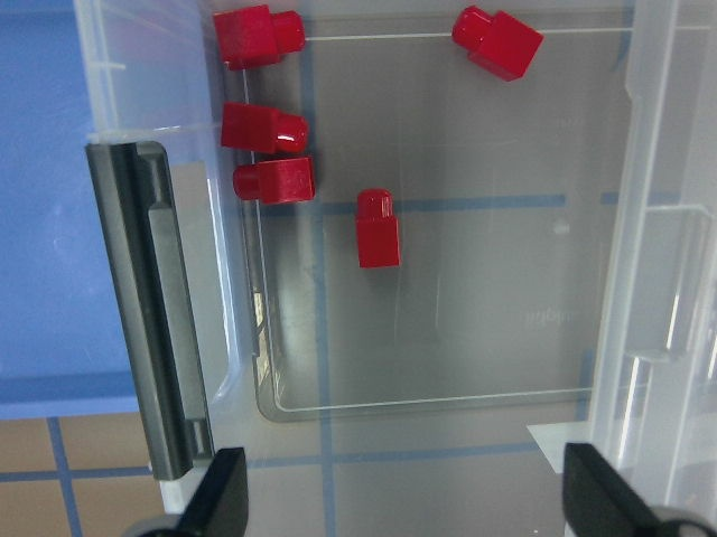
Please compare the surface at (95, 151) and the surface at (19, 295) and say which is nearer to the camera.
A: the surface at (95, 151)
B: the surface at (19, 295)
Answer: A
I'd like to know the distance between the surface at (73, 237) and the surface at (341, 319).
A: 223 mm
B: 123 mm
Answer: A
i need the depth for the surface at (341, 319)
A: 656 mm
B: 972 mm
C: 442 mm
Answer: C
At what distance from the camera does the surface at (427, 226) appear?
A: 668 mm
B: 425 mm
Answer: B
Checking: how far is the surface at (455, 305) from the surface at (577, 439)?
A: 306 mm
B: 148 mm
Answer: B
Estimate how far from the lens the surface at (455, 305) is.
A: 445 mm
B: 786 mm
Answer: A
how far is the surface at (427, 226) from the surface at (19, 295) in real life
A: 336 mm
B: 83 mm
C: 167 mm
Answer: A
